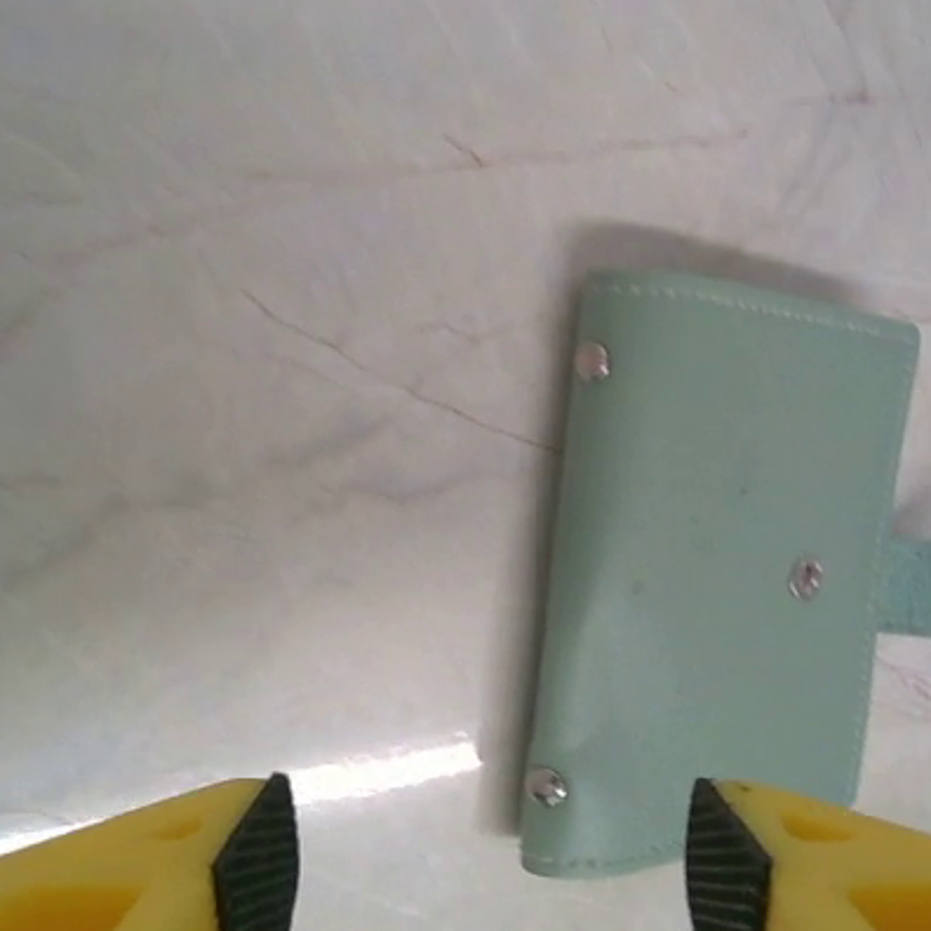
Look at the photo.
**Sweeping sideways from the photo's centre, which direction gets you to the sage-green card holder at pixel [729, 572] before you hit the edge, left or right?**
right

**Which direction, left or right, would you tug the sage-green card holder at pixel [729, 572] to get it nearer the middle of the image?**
left

